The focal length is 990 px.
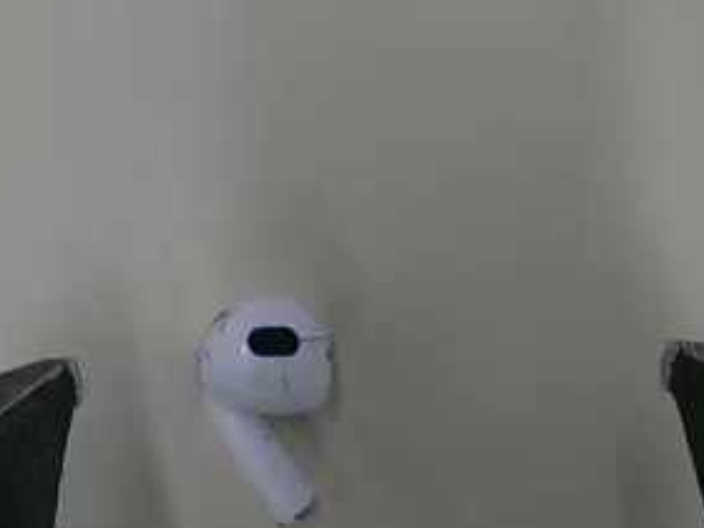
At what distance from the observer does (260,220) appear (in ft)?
0.41

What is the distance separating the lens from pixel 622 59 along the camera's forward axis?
0.13 meters

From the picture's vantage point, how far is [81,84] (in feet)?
0.39

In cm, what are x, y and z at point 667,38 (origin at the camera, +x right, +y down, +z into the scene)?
(4.0, -2.9, 12.8)

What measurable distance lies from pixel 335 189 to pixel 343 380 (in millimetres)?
25

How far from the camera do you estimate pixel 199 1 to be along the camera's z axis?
11.9 cm

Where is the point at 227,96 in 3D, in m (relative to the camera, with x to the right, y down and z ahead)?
(-0.016, -0.021, 0.121)

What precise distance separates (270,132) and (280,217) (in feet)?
0.04

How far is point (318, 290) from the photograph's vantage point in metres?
0.13

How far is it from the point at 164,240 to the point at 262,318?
0.02 meters

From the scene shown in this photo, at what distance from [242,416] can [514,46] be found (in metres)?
0.06

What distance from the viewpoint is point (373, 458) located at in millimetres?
129

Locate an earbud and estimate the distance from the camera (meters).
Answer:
(265, 368), 0.124 meters

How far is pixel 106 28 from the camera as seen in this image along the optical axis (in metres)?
0.12

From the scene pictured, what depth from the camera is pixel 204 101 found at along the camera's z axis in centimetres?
12.1
